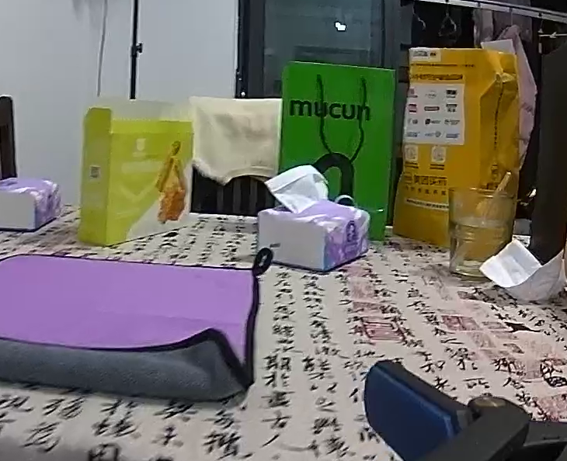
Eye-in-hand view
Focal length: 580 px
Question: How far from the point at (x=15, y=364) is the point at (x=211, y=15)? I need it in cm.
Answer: Best guess: 213.5 centimeters.

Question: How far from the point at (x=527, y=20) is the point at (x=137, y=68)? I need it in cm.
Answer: Best guess: 235.9 centimeters.

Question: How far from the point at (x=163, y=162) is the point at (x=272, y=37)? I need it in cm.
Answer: Best guess: 174.4 centimeters.

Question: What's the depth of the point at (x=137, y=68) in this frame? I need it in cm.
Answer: The point at (x=137, y=68) sits about 209.6 centimeters away.

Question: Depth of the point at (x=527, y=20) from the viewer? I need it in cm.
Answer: I'd estimate 308.6 centimeters.

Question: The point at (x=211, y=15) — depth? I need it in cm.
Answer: The point at (x=211, y=15) sits about 223.8 centimeters away.

